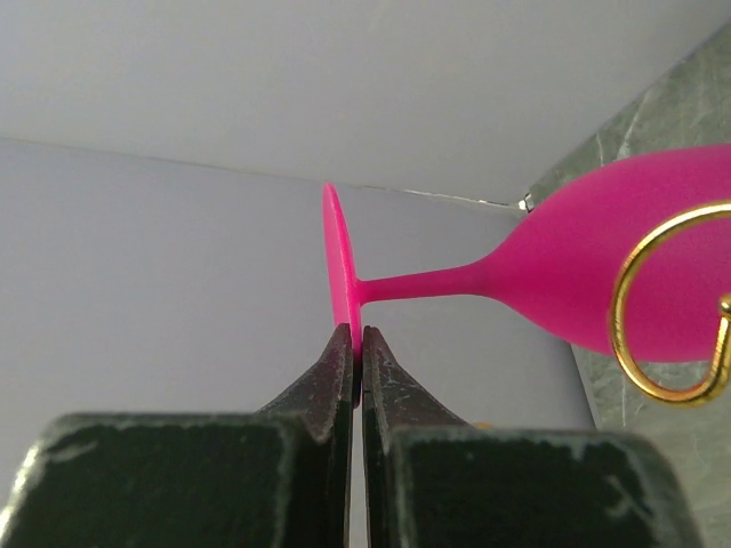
At what distance from the camera does the spot at (633, 105) appear? (Unit: centimeters) Digits only.
47.4
How far back from the lens is the spot at (106, 248)? (Unit: centimeters) Digits only.
39.9
Can you see whether the spot at (454, 327) or the spot at (152, 24) is farther from the camera?
spot at (454, 327)
Determine whether the spot at (540, 306) or the spot at (81, 248) is closer to the camera.
spot at (540, 306)
Taking depth into account, what's the distance between the spot at (109, 43) and the spot at (106, 248)? (Unit: centimeters) Digits only.
16.8
